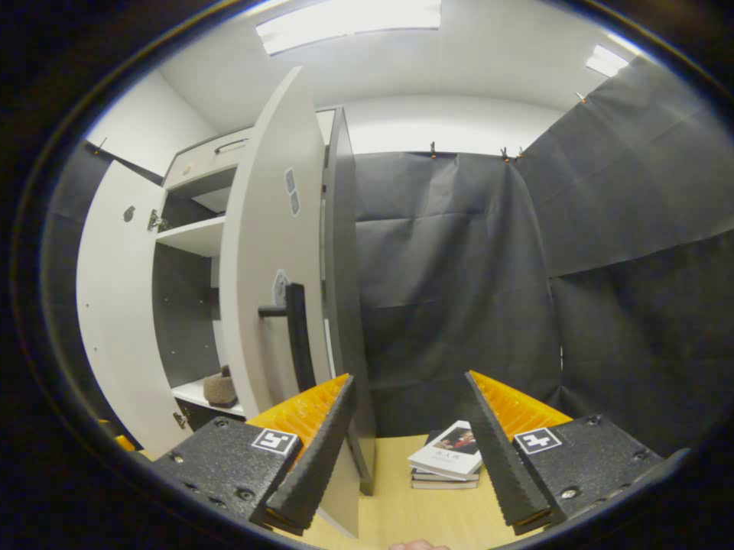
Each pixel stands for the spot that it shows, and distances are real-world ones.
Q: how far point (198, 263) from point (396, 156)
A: 986 mm
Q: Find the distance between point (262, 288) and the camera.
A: 193 mm
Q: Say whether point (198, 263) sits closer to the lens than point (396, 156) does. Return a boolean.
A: True
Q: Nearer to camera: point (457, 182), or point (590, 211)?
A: Point (590, 211)
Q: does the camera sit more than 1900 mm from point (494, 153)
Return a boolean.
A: False
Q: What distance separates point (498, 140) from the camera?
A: 1017 mm
